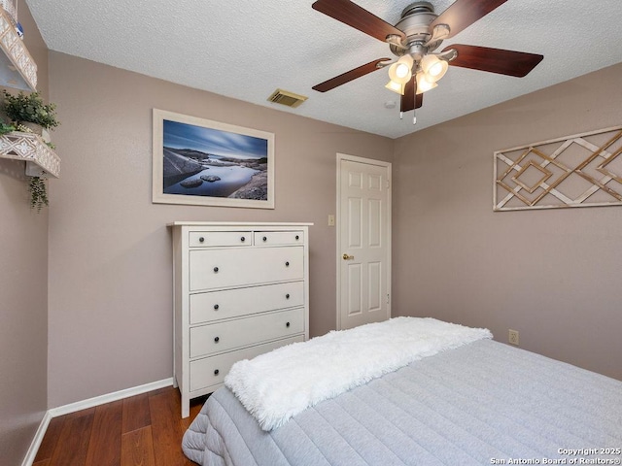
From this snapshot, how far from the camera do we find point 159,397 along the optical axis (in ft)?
6.93

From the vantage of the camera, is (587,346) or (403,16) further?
(587,346)

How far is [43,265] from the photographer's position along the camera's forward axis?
5.79ft

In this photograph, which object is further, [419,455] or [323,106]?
[323,106]

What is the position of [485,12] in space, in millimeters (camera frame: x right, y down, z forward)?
(692, -877, 1134)

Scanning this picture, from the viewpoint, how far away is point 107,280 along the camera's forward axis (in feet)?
6.68

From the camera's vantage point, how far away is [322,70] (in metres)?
2.10

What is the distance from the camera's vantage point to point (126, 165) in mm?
2104

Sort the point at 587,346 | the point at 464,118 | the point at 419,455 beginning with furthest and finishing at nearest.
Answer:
the point at 464,118 > the point at 587,346 > the point at 419,455

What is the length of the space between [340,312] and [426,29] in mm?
2599

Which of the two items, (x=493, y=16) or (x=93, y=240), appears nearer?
(x=493, y=16)

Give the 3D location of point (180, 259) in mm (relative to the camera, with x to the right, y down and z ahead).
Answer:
(-886, 181, 1938)

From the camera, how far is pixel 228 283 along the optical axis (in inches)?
81.0

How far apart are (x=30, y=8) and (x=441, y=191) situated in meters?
3.41

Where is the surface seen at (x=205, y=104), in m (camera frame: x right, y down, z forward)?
(-0.89, -1.08, 2.40)

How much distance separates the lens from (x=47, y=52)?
1843 mm

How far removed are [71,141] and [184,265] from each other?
1.15 metres

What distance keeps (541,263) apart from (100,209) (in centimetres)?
347

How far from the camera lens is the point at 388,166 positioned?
11.8 ft

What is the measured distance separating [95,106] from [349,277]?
8.89 ft

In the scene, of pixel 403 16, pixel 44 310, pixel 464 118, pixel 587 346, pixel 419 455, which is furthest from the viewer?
pixel 464 118

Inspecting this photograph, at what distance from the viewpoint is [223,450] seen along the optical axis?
1.07 metres

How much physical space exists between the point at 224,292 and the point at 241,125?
4.89 feet
